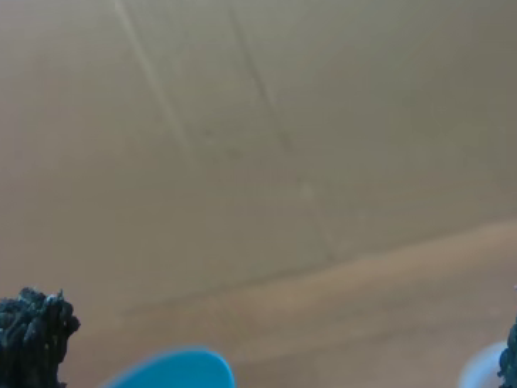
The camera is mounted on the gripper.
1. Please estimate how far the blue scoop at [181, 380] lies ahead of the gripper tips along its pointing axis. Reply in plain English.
Estimated 8.4 in.
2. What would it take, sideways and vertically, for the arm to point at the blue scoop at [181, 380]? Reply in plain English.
Go 4.0 in to the left and 11.2 in down.
